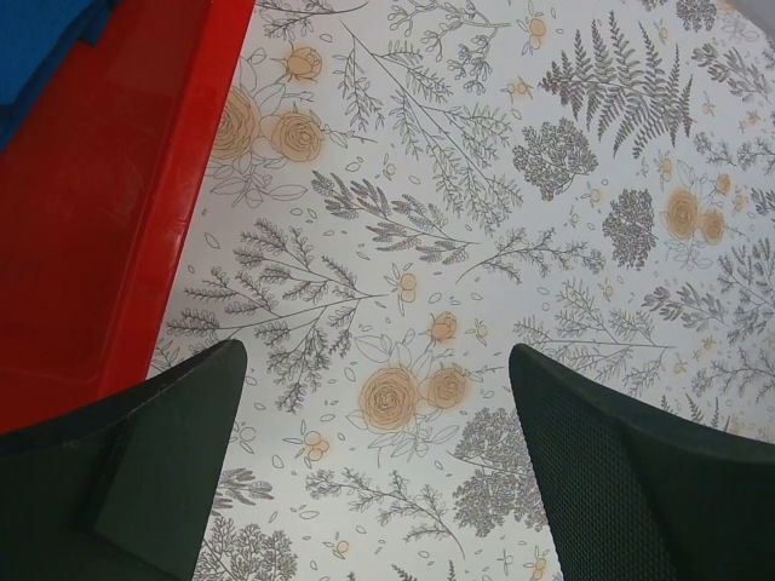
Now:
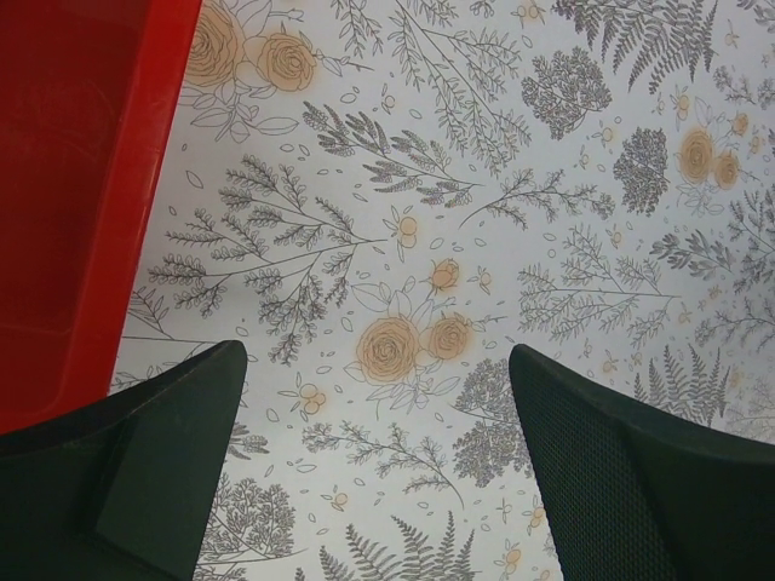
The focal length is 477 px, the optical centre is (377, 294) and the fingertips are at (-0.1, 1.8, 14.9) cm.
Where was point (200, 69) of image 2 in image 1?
[220, 144]
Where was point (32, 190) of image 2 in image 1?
[68, 252]
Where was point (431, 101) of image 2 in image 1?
[429, 168]
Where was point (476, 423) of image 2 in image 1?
[476, 471]
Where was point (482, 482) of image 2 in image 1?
[483, 531]
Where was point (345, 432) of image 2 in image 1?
[347, 479]
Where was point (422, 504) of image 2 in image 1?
[422, 553]
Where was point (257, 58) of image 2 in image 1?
[271, 134]
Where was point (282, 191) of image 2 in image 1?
[291, 251]
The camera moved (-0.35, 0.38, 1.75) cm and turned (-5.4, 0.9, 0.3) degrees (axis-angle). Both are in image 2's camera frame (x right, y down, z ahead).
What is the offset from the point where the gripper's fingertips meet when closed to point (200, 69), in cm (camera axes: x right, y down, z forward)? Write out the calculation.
Same point in image 1: (220, 144)
Lens distortion: small
Without the rotation = (220, 144) rotated by (5.4, -0.9, -0.3) degrees = (205, 93)
Shift in y = 93 − 69 = 24 px
Pixels from centre = 93 − 294 = -201 px
Depth = (focal length × move down − pixels from centre × move ahead) ÷ shift = (477 × 0.38 − (-201) × 1.75) ÷ 24 = (181.26 − (-351.75)) ÷ 24 = 533.01 ÷ 24 = 22.2 cm
Right of the camera ≈ -8.4 cm
Down from the camera ≈ -10.6 cm
From the fingertips = (right, down, depth) − fingertips = (-8.4, -10.6, 22.2) − (-0.1, 1.8, 14.9) = (-8.3, -12.4, 7.3) cm
If I closed now, would that point be between the fingertips? no
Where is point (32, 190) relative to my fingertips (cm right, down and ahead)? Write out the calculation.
Same point in image 1: (68, 252)
Lens distortion: small
Without the rotation = (68, 252) rotated by (5.4, -0.9, -0.3) degrees = (53, 207)
Shift in x = 53 − 32 = 21 px
Pixels from centre = 53 − 377 = -324 px
Depth = (focal length × move right − pixels from centre × move ahead) ÷ shift = (477 × (-0.35) − (-324) × 1.75) ÷ 21 = (-166.95 − (-567)) ÷ 21 = 400.05 ÷ 21 = 19.1 cm
Right of the camera ≈ -14.1 cm
Down from the camera ≈ -4.2 cm
From the fingertips = (right, down, depth) − fingertips = (-14.1, -4.2, 19.1) − (-0.1, 1.8, 14.9) = (-14.0, -6.0, 4.2) cm
If I closed now, would that point be between the fingertips? no
